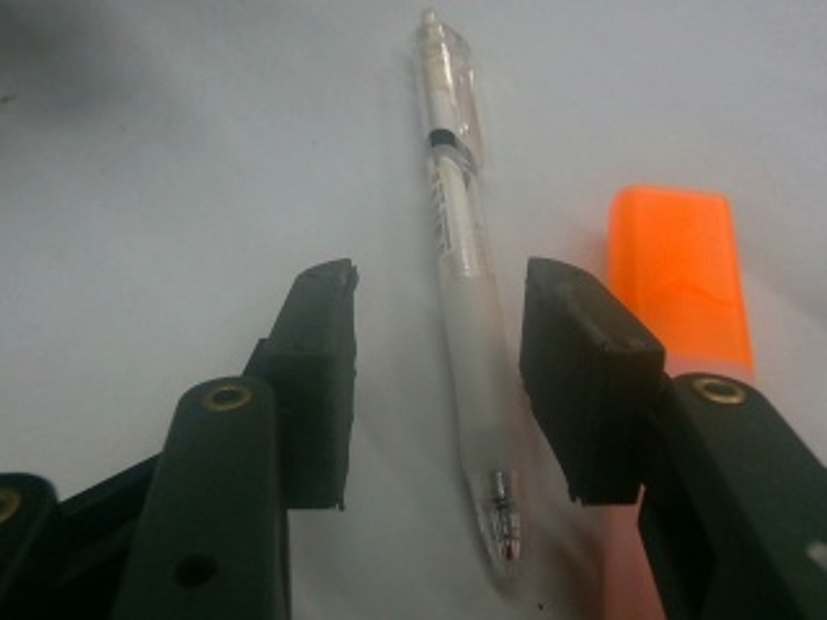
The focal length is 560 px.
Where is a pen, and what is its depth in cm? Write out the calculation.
Position in the image: (481, 368)
Opposite edges: (443, 296), (494, 289)
Size in the image = sqrt((494 - 443)**2 + (296 - 289)**2) = 51 px
True size ~ 1.1 cm
Distance = focal length * true size / size in the image = 560 * 1.1 / 51 = 12.1 cm
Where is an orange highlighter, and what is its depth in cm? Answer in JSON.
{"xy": [673, 277], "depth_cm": 10.6}
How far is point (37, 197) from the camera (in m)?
0.138
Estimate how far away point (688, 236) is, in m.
0.111
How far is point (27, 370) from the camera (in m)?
0.115
